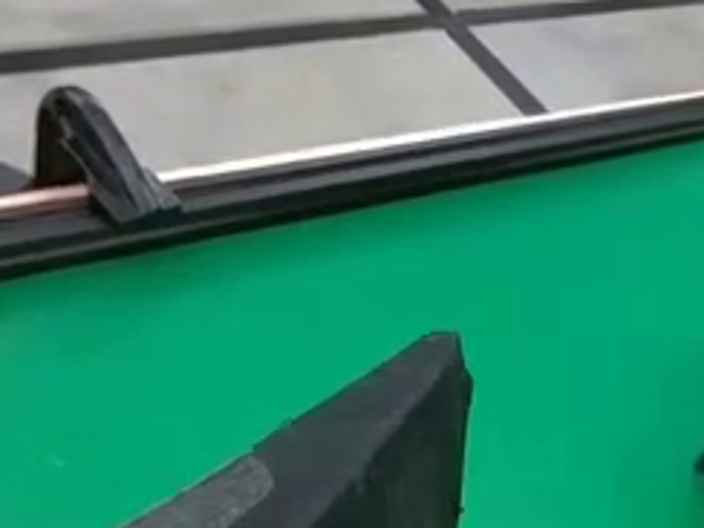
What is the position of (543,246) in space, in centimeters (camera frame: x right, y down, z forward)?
(8.2, -0.7, 39.7)

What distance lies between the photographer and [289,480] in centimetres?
7.4

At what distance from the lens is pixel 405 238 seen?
1.256ft

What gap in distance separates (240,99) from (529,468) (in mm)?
1027

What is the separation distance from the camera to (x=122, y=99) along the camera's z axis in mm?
1236

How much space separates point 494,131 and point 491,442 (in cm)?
15.9

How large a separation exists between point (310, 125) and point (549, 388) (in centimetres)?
96.5

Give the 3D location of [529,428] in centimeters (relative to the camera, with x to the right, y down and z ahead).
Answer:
(6.2, 5.8, 32.6)

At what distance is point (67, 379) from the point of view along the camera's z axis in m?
0.310

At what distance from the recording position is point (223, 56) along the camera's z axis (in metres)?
1.336

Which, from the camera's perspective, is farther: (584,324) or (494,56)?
(494,56)

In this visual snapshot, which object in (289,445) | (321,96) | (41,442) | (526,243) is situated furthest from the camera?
(321,96)

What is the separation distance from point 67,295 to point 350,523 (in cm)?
27.7

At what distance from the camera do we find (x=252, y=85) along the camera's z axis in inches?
51.35

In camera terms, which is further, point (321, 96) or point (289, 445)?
point (321, 96)

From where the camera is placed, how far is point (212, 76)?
1300 millimetres

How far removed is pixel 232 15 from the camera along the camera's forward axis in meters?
1.401

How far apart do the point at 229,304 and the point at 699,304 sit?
0.644 feet

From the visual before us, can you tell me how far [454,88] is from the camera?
139.0cm

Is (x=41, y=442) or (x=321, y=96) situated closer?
(x=41, y=442)

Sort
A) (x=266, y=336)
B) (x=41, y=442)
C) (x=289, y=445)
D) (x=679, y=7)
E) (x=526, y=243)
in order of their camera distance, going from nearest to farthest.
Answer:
(x=289, y=445), (x=41, y=442), (x=266, y=336), (x=526, y=243), (x=679, y=7)

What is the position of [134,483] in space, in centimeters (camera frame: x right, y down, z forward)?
(-5.9, 6.1, 28.9)

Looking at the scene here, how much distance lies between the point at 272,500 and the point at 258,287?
0.924 ft
